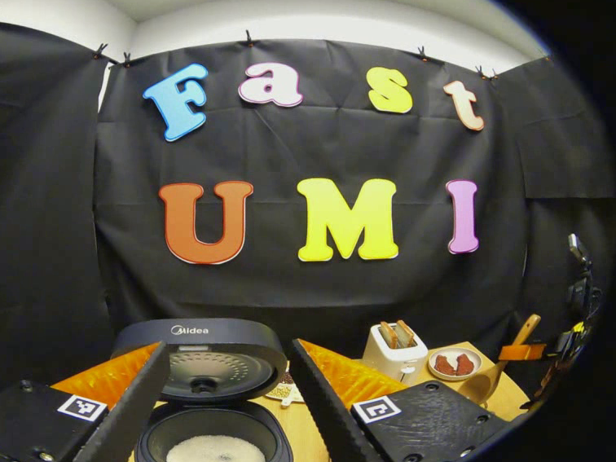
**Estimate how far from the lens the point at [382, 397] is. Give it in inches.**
Maybe 3.1 in.

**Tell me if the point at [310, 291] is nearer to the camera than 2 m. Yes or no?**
Yes

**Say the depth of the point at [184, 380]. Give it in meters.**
Somewhere near 0.277 m.

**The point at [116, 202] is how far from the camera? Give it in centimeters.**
Around 71.3 cm.

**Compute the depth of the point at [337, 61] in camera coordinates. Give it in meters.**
0.840 m or so.

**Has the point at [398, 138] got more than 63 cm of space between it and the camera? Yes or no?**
Yes

